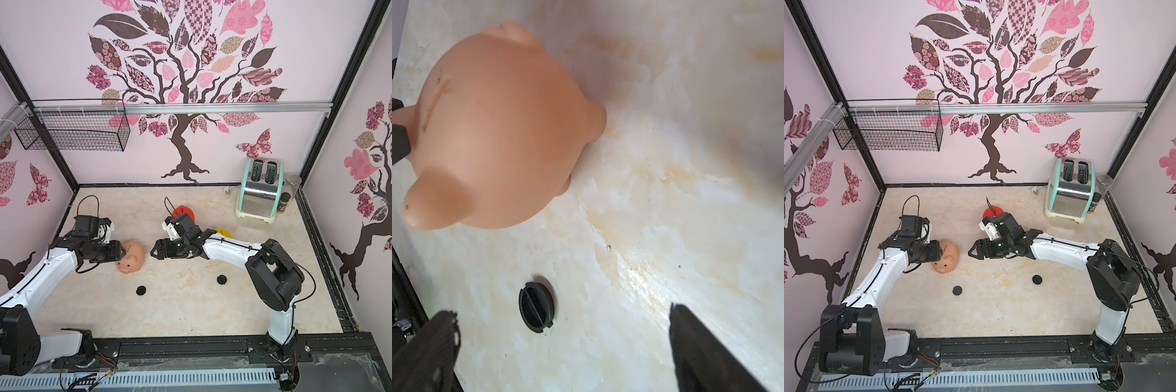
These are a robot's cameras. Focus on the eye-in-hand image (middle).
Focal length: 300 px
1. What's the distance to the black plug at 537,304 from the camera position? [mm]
235 mm
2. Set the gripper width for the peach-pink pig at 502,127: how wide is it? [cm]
11.0 cm
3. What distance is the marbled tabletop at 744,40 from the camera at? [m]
0.152 m
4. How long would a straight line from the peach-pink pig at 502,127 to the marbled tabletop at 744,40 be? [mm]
130 mm
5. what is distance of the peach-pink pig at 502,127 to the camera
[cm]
14.4 cm
